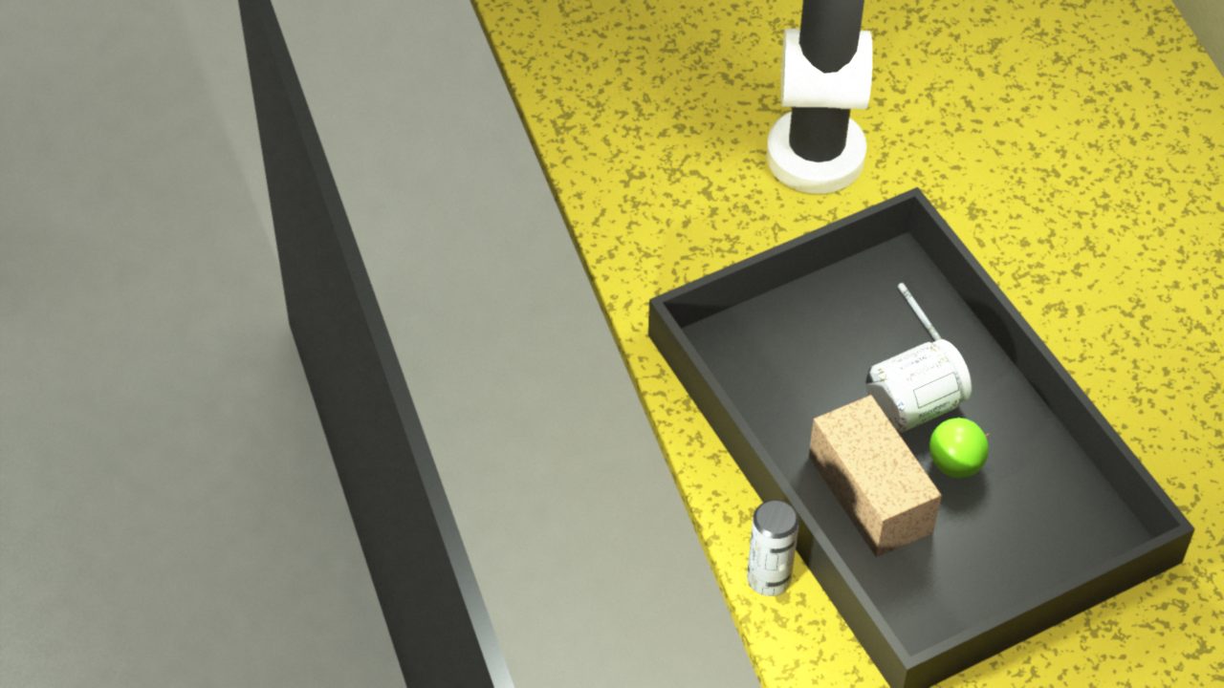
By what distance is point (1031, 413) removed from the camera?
9.877 ft

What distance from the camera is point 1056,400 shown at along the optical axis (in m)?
2.992

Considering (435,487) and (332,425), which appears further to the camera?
(332,425)

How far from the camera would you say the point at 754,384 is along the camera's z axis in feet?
9.951

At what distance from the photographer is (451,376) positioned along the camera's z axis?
12.771 feet

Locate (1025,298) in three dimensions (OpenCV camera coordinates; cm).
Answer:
(53.6, -5.9, 312.5)

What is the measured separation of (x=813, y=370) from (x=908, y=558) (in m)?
0.297

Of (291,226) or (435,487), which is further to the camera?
(291,226)

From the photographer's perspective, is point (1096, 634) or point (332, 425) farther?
point (332, 425)

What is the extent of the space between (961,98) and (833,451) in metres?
0.690

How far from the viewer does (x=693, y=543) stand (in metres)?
3.705

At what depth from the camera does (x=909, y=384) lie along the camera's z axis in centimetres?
292.9

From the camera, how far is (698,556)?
369.1 cm

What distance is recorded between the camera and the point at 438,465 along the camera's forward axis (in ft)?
12.425

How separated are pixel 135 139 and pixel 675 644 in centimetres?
136.6

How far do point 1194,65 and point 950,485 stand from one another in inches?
32.34

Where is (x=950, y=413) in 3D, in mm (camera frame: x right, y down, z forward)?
(422, 87, 3009)
